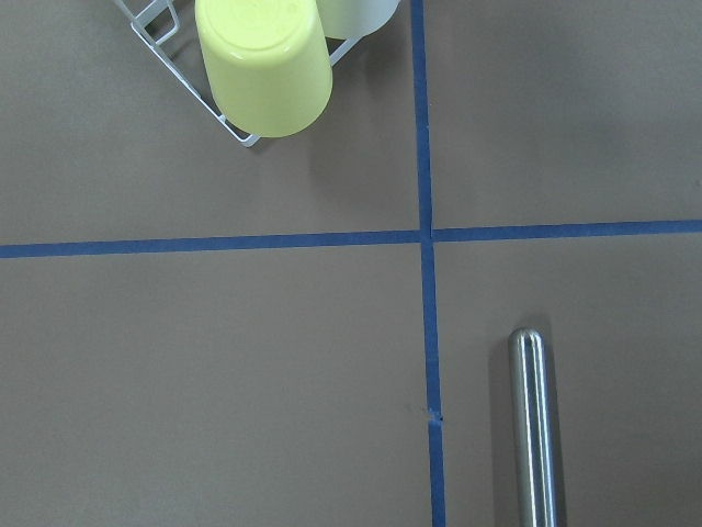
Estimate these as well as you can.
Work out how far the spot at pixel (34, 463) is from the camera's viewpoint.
38.5cm
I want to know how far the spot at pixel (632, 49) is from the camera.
38.7cm
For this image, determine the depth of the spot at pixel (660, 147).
38.2cm
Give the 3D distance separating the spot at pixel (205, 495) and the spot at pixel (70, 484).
10.4cm
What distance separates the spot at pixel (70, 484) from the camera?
38.3cm
